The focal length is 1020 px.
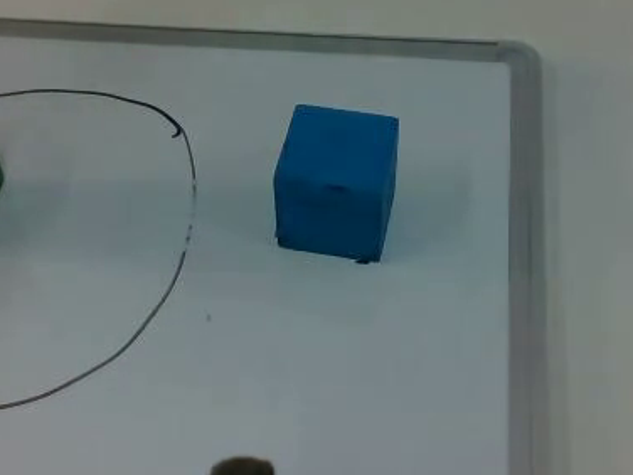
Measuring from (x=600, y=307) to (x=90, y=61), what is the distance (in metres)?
0.315

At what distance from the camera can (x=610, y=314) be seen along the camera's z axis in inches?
18.14

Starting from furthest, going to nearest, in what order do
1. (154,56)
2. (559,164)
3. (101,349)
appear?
(154,56), (559,164), (101,349)

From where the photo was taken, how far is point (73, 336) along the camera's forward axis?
45.7 cm

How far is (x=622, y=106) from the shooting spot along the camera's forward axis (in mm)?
556

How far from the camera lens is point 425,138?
21.21 inches

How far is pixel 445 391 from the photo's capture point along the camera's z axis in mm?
431

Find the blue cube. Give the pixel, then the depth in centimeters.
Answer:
(337, 181), 44.6 centimeters

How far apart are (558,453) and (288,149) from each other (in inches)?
6.86

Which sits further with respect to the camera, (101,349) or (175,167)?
(175,167)

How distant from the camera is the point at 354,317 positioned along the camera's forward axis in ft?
1.508

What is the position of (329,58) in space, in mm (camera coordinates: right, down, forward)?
(7, -102, 585)

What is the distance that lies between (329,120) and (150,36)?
178 millimetres

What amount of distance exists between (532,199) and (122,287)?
0.669 ft

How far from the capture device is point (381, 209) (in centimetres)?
45.3

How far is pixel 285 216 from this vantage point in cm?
46.8

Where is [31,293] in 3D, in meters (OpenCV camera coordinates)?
(-0.131, 0.026, 0.474)

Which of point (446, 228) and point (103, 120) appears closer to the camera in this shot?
point (446, 228)
